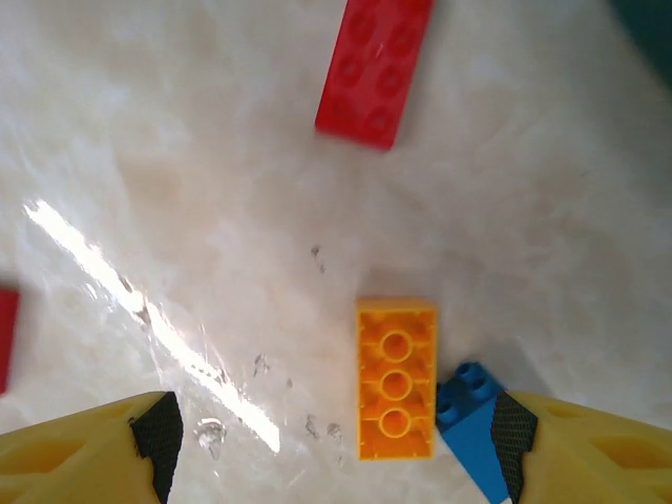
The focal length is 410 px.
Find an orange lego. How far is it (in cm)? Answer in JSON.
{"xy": [396, 380], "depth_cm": 16.7}
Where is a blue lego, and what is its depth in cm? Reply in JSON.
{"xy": [467, 404], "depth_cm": 16.3}
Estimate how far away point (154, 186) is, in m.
0.177
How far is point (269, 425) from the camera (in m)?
0.189
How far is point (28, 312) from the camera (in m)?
0.181
